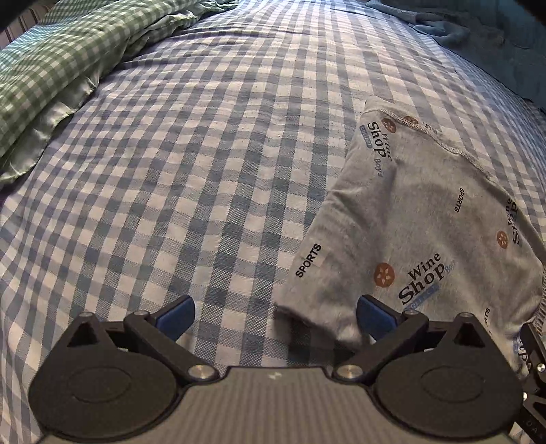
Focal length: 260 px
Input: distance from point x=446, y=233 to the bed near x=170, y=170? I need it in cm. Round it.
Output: I get 24 centimetres.
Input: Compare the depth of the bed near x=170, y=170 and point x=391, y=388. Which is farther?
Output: The bed near x=170, y=170.
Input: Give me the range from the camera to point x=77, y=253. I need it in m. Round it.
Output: I'd estimate 0.17 metres.
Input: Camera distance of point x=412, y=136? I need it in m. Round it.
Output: That's 0.20 metres.
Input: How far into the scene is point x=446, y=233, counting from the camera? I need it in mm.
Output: Close to 167 millimetres.
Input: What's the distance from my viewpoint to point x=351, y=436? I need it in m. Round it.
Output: About 0.04 metres from the camera.
